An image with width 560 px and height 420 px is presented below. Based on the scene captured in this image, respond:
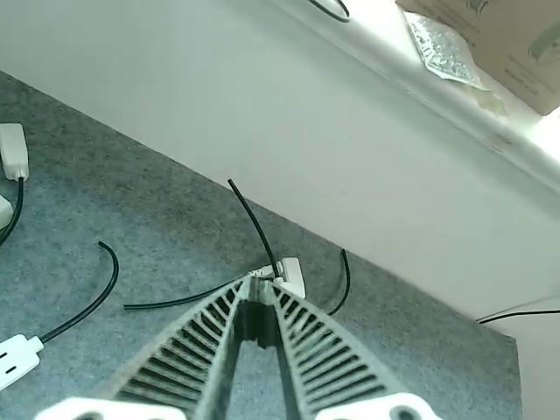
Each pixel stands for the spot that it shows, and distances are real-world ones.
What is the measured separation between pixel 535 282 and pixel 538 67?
28.5 cm

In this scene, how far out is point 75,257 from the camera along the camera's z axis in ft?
1.216

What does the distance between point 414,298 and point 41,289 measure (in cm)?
44.3

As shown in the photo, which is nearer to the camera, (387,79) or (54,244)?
(387,79)

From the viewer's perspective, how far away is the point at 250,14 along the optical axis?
0.328 m

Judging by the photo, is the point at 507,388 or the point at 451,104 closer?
the point at 451,104

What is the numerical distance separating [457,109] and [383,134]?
0.078m

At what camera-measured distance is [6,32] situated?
0.395 meters

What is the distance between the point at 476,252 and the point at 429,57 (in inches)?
11.16

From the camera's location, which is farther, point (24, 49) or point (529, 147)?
point (24, 49)

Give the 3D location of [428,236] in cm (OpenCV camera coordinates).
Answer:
(16.9, 3.2, 48.5)

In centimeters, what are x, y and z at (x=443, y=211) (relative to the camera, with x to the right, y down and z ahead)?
(17.4, 0.0, 44.9)

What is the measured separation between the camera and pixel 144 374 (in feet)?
0.283

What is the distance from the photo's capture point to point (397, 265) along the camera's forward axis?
0.541 metres

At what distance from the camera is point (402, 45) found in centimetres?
30.2

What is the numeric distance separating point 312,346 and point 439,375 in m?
0.475

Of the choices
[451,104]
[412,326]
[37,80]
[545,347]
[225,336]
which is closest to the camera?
[225,336]

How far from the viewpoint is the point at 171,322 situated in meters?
0.380

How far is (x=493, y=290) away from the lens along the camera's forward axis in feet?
1.761

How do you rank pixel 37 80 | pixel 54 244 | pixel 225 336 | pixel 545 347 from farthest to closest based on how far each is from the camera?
pixel 545 347, pixel 37 80, pixel 54 244, pixel 225 336

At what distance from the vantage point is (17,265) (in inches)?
13.56

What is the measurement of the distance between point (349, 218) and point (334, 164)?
90mm

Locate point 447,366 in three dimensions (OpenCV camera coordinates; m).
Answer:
(0.204, 0.201, 0.514)
